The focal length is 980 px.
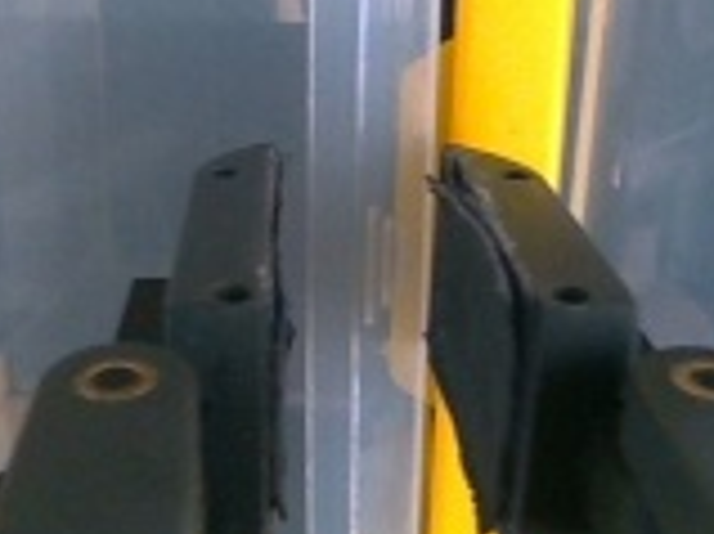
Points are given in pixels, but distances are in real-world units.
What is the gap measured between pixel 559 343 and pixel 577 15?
0.045m

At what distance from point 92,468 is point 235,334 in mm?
18

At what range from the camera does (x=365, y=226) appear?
9.1 cm

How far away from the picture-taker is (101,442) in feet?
0.212

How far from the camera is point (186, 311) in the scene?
3.01 inches

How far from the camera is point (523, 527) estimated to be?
79 millimetres

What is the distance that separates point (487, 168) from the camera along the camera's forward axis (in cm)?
9.5

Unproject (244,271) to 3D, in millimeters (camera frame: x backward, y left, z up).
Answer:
(-82, 10, 0)

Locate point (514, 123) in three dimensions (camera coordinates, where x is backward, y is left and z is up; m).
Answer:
(-0.102, -0.016, 0.015)

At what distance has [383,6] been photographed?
9.7cm

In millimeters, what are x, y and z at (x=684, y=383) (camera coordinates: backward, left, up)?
(-71, -23, -8)

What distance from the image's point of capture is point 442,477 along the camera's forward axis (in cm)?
11.6

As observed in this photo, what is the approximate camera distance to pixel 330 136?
89mm

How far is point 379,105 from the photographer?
9.3 cm
